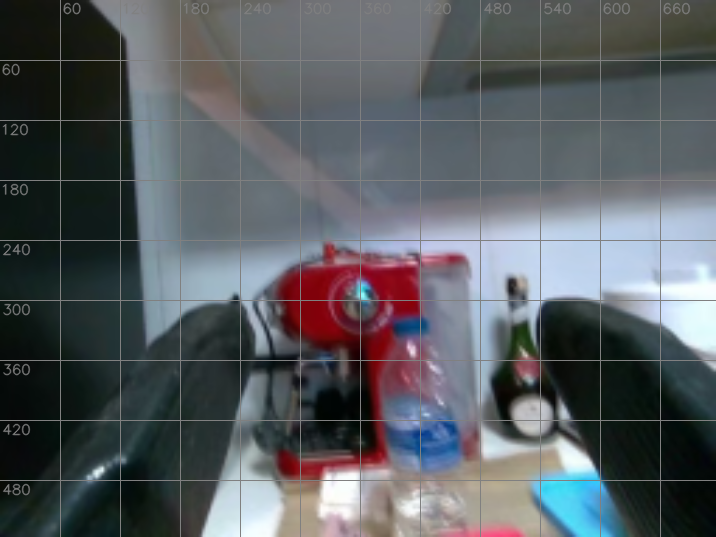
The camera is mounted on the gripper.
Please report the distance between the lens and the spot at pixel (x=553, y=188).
Depth: 779 mm.
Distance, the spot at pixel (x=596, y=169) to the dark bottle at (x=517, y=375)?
It's about 412 mm.
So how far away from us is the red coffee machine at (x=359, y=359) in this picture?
The camera is 587 mm from the red coffee machine at (x=359, y=359).
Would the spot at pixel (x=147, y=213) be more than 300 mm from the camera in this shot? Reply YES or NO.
YES.
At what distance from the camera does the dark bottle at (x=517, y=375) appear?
626 mm.
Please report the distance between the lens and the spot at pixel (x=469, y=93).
That's 767 mm.
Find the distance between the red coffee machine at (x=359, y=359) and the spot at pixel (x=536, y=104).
roughly 542 mm
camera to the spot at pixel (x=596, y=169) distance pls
791 mm from the camera.
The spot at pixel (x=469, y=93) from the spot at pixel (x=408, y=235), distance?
They're about 264 mm apart.
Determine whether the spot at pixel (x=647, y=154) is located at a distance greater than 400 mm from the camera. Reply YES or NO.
YES.
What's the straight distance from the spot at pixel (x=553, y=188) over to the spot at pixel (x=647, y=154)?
Close to 193 mm.
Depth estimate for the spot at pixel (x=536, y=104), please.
That's 782 mm.
